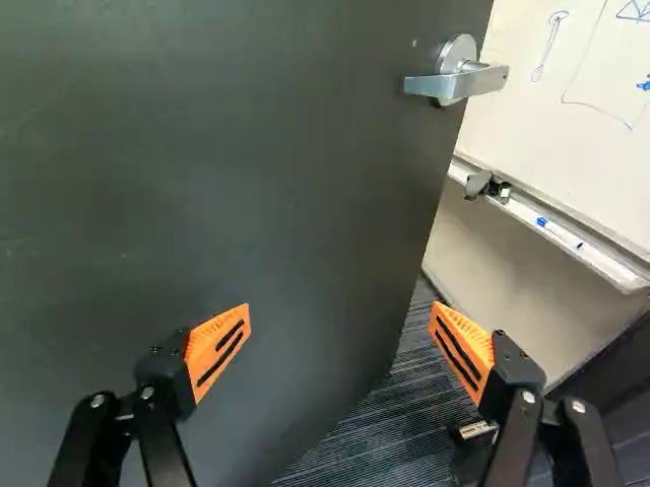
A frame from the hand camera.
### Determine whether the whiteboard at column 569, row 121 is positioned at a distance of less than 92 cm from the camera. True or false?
True.

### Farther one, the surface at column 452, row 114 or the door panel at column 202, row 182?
surface at column 452, row 114

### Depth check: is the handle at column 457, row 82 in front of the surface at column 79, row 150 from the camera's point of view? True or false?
False.

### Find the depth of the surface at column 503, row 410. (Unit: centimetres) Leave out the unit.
10.5

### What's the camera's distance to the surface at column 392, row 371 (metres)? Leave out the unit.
1.002

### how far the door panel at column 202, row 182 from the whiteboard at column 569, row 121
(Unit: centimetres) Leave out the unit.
80.4

